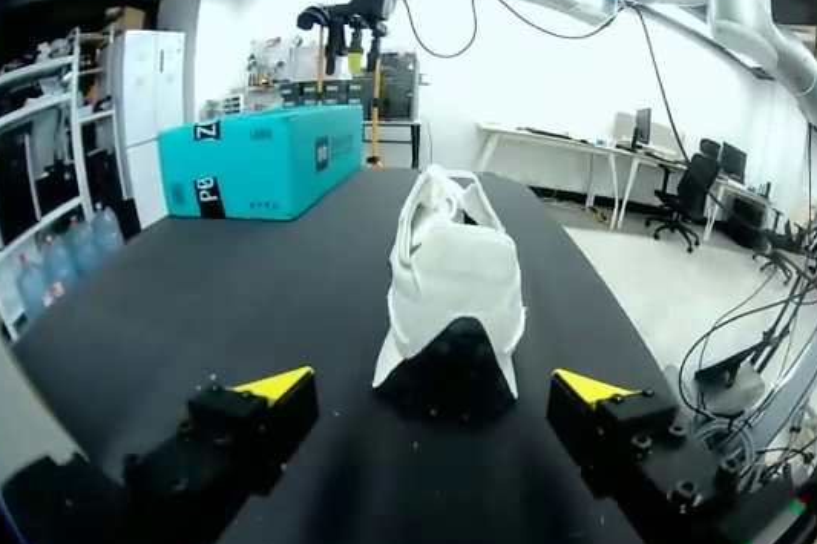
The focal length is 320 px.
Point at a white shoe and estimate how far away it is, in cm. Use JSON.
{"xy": [452, 272], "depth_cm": 14.3}
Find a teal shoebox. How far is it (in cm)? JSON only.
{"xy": [261, 160], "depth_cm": 39.7}
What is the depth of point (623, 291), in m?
1.742
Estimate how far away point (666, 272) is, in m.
2.014
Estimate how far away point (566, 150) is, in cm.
307.4
